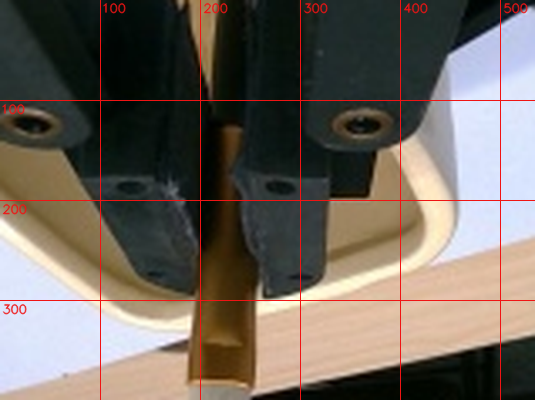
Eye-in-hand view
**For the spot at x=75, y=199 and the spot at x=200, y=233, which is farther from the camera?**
the spot at x=75, y=199

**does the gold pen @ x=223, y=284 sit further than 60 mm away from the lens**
yes

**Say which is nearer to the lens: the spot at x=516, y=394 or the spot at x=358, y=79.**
the spot at x=358, y=79

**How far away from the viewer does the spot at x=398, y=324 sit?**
386 mm

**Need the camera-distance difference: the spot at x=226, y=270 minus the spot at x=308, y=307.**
-276 mm

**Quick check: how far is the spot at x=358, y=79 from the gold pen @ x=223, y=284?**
44 mm

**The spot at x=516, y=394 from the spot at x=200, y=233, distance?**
1733 mm

